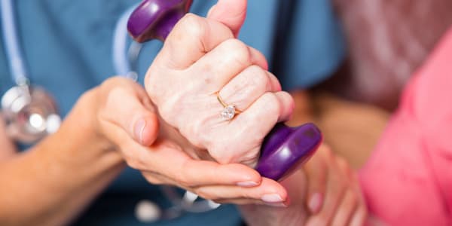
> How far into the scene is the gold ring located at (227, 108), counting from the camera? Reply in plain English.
That's 44.6 cm.
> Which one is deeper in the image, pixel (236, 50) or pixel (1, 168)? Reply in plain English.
Pixel (1, 168) is the more distant one.
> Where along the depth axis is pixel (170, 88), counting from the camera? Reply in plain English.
Pixel (170, 88) sits about 45.4 cm away.
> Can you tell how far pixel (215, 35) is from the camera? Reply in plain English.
44.4 cm.
